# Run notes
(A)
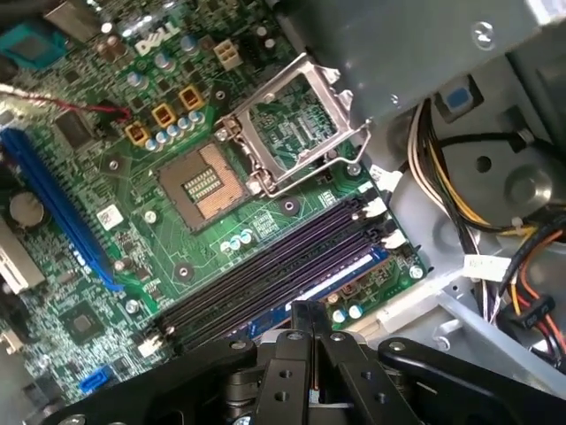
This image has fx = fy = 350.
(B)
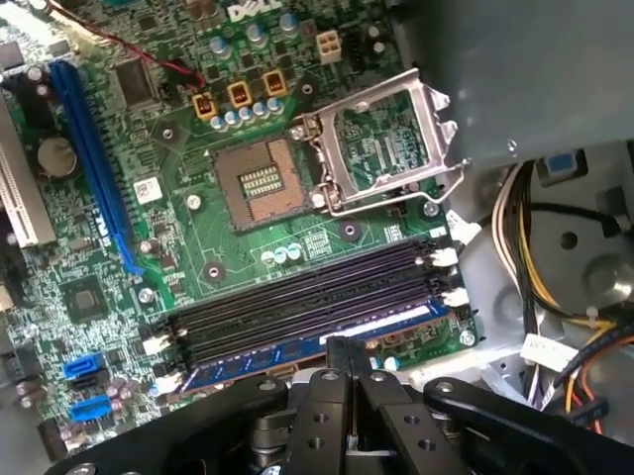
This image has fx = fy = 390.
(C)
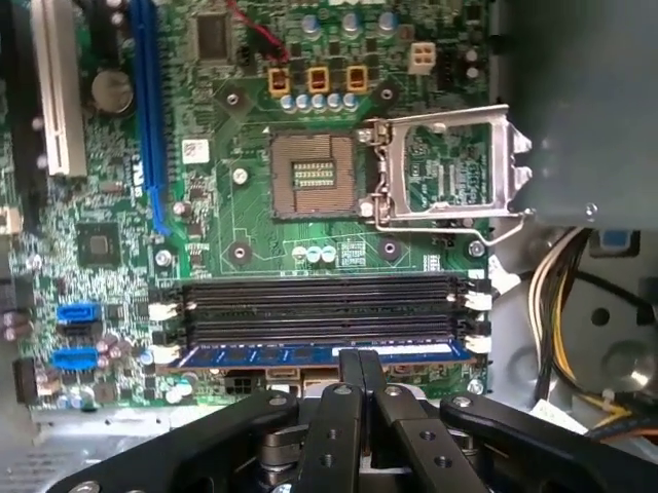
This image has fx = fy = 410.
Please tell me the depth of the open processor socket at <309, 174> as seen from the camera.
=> around 198 millimeters
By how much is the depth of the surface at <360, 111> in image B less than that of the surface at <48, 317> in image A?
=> 29 millimeters
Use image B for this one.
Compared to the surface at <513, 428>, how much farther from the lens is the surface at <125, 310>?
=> around 120 millimeters
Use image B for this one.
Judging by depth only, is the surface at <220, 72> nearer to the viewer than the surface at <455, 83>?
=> no
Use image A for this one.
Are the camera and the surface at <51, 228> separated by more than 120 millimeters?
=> yes
